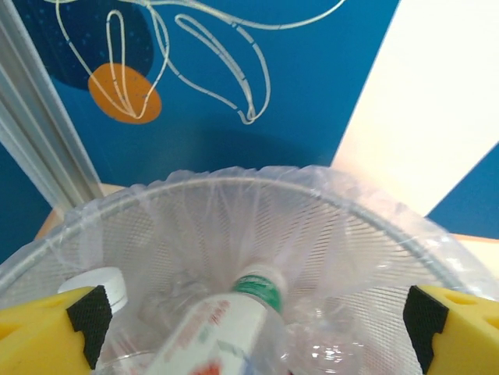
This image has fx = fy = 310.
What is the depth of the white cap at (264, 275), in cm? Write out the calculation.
True size ≈ 3.5 cm
Edges: (244, 268), (287, 284)
Apparent size = √((287 − 244)² + (284 − 268)²) = 46 px
Distance from the camera = focal length × true size / apparent size = 310 × 3.5 / 46 = 23.6 cm
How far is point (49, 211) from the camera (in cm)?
32.9
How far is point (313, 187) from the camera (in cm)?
18.7
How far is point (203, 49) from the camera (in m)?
0.218
